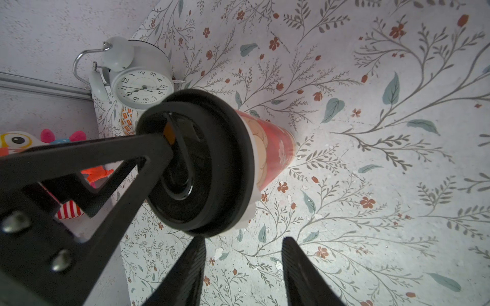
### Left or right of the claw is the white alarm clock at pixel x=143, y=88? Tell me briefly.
Going by the photo, left.

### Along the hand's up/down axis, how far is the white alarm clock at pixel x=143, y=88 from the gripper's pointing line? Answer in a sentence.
Shift 0.041 m up to line up.

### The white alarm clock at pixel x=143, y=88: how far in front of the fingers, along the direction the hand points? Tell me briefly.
0.270 m forward.

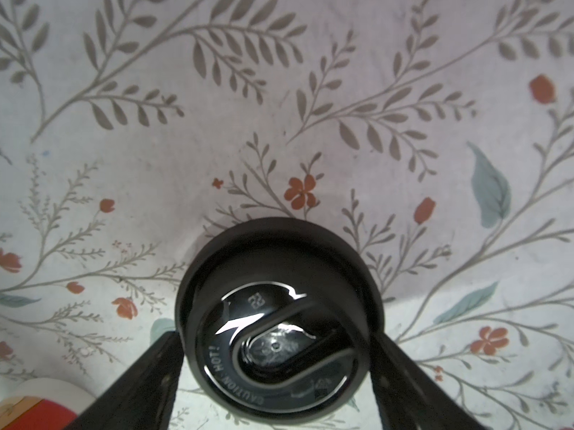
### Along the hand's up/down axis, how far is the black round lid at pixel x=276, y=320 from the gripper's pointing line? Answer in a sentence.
Shift 0.016 m up to line up.

